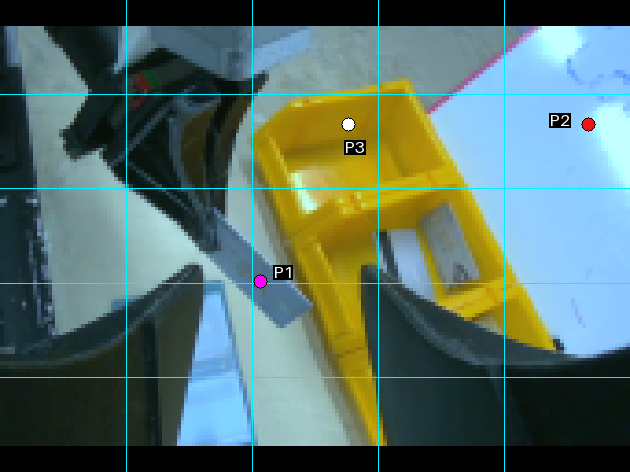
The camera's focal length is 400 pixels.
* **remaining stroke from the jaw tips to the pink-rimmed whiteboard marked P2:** 242 mm.
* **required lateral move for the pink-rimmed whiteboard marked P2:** Right.
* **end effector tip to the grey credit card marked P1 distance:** 96 mm.
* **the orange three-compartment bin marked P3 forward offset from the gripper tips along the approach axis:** 300 mm.
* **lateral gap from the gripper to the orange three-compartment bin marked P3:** 75 mm right.
